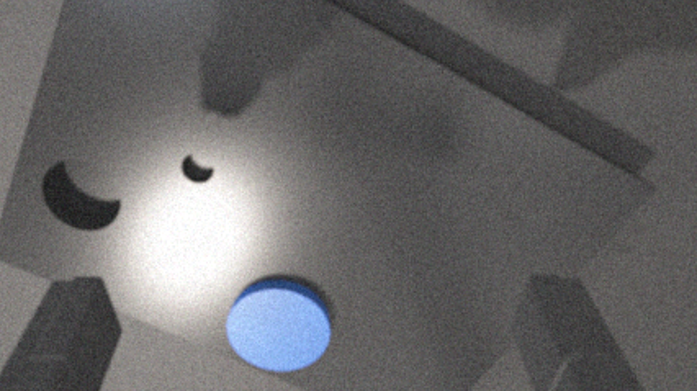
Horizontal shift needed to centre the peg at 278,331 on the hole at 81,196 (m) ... 0.10
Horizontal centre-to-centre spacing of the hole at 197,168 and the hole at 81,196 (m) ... 0.05
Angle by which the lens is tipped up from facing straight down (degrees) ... 26
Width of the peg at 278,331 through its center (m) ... 0.04
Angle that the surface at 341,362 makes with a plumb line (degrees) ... 90
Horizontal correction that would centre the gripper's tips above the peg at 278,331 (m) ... 0.06
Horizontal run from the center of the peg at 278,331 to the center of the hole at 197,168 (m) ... 0.08
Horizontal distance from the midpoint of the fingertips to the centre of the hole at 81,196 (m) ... 0.10
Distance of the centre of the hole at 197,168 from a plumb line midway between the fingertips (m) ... 0.05
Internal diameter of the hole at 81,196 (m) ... 0.03
